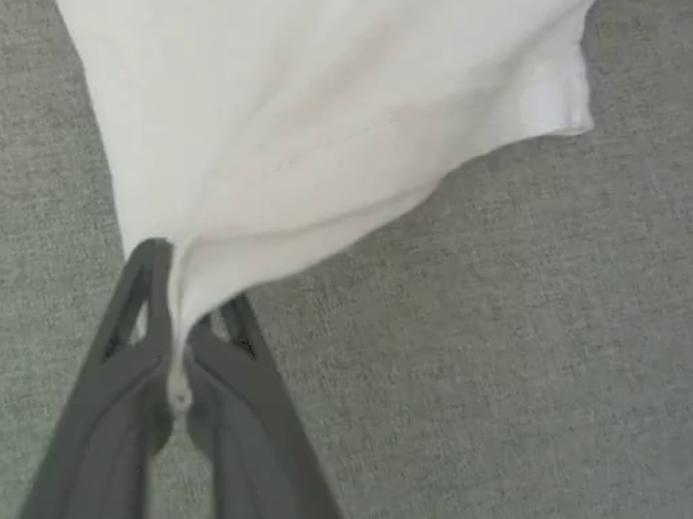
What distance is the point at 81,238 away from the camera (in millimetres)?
155

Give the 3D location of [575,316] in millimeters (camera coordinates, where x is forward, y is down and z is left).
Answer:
(191, 15, -59)

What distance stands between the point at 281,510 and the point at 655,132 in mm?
178

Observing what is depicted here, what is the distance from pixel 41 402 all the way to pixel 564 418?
133mm

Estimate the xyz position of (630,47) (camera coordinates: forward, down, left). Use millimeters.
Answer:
(207, -62, -81)

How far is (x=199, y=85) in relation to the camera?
142 mm

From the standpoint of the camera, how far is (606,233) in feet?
0.64

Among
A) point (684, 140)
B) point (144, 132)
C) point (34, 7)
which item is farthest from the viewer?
point (684, 140)

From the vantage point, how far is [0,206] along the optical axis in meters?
0.15

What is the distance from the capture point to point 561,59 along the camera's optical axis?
0.611 ft

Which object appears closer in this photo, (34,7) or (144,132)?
(144,132)

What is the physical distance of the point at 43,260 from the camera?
0.497ft

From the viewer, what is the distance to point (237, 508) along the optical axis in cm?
6.6

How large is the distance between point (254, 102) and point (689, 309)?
0.441ft

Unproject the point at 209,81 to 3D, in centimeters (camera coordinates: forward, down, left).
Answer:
(14.3, -4.0, 3.0)

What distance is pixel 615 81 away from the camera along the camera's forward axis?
203 millimetres

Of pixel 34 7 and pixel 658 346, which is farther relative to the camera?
pixel 658 346

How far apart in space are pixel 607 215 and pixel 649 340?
0.04 meters

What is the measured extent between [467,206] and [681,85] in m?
0.08

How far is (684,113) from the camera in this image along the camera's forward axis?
20.8 cm

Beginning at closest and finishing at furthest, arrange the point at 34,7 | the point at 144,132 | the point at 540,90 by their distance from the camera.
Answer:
1. the point at 144,132
2. the point at 34,7
3. the point at 540,90

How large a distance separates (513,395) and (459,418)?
0.02m

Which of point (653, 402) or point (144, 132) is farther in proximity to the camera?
point (653, 402)
